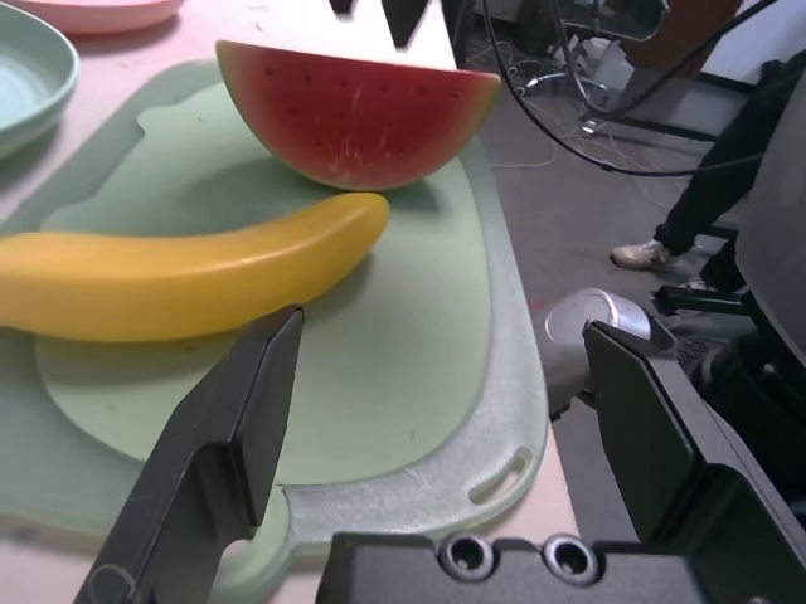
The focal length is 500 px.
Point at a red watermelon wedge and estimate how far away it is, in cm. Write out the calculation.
Pixel: (354, 125)
Opposite edges: (342, 187), (358, 61)
Apparent size = √((358 - 342)² + (187 - 61)²) = 127 px
True size ≈ 6.1 cm
Depth = focal length · true size / apparent size = 500 · 6.1 / 127 = 24.0 cm
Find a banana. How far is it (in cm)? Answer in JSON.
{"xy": [73, 286], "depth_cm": 14.6}
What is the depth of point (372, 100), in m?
0.23
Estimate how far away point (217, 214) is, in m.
0.23
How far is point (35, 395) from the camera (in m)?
0.15
